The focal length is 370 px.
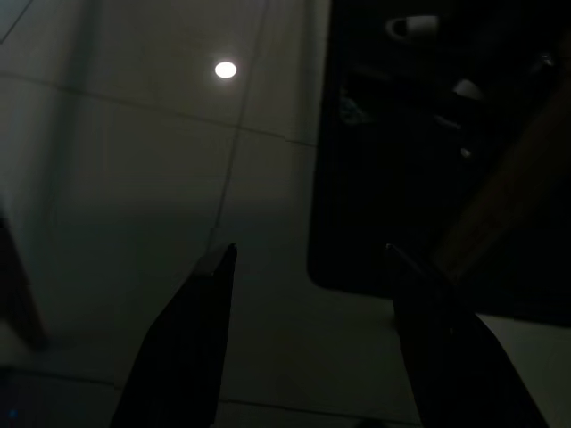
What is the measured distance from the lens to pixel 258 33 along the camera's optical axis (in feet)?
3.623

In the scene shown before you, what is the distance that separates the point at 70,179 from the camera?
32.14 inches

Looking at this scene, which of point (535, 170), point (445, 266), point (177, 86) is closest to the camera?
point (535, 170)

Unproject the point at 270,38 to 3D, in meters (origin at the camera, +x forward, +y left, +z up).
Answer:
(1.106, 0.056, 0.526)

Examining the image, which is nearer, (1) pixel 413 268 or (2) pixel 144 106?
(1) pixel 413 268

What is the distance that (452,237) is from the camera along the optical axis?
478 mm

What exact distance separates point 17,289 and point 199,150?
52.3 centimetres

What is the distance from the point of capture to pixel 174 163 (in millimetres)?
878

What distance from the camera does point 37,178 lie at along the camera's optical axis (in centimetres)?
80.3

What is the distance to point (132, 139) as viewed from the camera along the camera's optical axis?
0.880 meters

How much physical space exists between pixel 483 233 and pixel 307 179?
53.9cm

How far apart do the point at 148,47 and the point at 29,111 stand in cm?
33.8

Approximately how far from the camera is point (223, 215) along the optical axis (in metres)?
0.849

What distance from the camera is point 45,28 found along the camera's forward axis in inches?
37.10

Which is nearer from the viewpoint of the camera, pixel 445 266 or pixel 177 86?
pixel 445 266

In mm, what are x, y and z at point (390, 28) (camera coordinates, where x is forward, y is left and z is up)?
(1238, -344, 625)

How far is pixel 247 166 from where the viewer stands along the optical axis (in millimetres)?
913

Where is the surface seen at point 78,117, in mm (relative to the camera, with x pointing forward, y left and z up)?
(873, 509, 227)

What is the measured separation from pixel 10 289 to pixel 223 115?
2.106ft

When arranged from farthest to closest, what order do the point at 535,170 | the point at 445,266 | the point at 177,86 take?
1. the point at 177,86
2. the point at 445,266
3. the point at 535,170

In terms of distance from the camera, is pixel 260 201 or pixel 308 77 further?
pixel 308 77

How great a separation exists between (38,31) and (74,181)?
44.1 centimetres

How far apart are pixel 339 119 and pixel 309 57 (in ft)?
0.775
